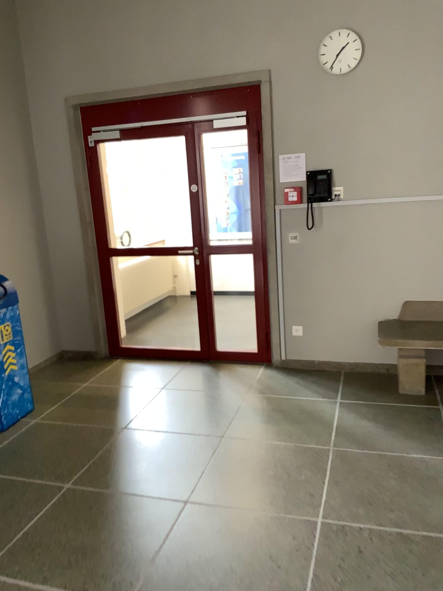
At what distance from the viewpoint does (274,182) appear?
4094 mm

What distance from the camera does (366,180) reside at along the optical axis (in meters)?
3.88

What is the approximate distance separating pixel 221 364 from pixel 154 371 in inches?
24.1

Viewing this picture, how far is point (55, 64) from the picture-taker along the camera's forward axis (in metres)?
4.45

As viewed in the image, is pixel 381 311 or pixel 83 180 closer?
pixel 381 311

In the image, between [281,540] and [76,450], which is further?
[76,450]

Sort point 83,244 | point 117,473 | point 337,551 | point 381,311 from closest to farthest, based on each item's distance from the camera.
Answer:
1. point 337,551
2. point 117,473
3. point 381,311
4. point 83,244

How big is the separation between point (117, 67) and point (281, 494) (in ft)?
12.0

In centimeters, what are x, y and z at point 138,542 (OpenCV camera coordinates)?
(-38, 119, 231)

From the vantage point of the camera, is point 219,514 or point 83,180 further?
point 83,180

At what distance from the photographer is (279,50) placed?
152 inches

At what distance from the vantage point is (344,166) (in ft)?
12.8

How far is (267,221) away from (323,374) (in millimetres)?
1375

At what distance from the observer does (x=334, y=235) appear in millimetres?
4047

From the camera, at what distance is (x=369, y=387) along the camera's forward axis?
3.85 meters

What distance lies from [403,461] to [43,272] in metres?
3.67

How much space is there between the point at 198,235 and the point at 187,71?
1372mm

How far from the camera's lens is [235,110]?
4094mm

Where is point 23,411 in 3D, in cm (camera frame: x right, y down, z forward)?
(-146, 90, 366)

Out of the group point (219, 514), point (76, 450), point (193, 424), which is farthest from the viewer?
point (193, 424)

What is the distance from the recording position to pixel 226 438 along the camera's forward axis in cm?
322

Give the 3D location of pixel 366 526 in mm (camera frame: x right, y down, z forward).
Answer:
(687, 1114, 2320)

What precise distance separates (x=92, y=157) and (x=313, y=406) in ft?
9.77
